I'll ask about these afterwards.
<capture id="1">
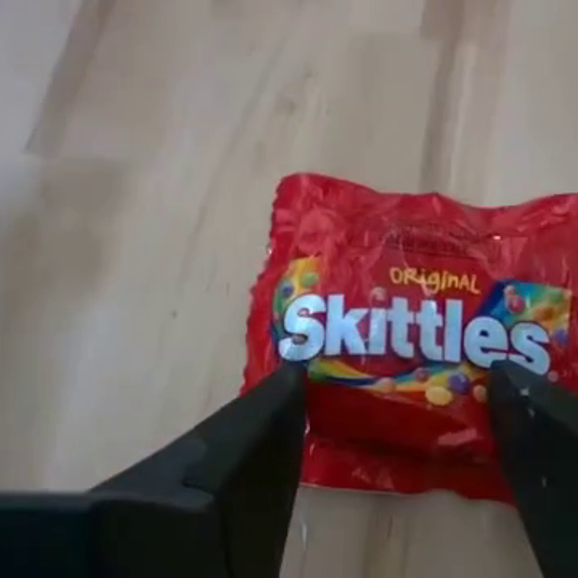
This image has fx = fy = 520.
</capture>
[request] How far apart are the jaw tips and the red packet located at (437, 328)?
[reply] 1.4 centimeters
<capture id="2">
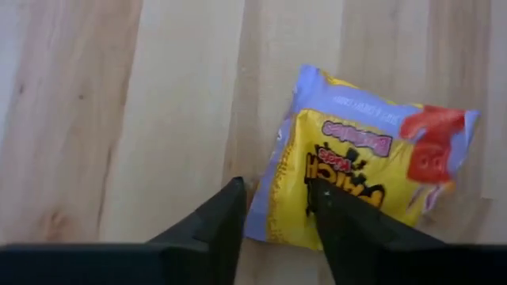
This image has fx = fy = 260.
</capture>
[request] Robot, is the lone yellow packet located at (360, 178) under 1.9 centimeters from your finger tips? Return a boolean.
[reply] false
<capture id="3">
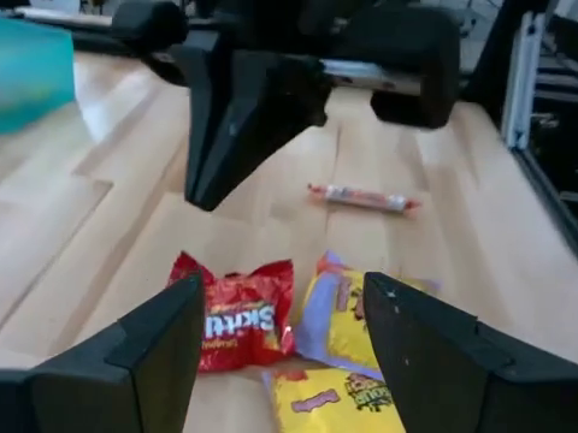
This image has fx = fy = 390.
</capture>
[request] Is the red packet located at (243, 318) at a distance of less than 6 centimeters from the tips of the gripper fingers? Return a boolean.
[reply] false
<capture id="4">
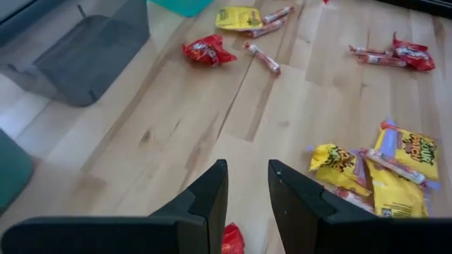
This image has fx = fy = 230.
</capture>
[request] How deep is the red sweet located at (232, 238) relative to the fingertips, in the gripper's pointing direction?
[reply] 7.6 centimeters
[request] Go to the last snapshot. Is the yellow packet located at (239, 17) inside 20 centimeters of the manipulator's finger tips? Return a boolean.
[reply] false
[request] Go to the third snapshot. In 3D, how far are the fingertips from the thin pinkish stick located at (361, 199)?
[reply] 22.2 centimeters
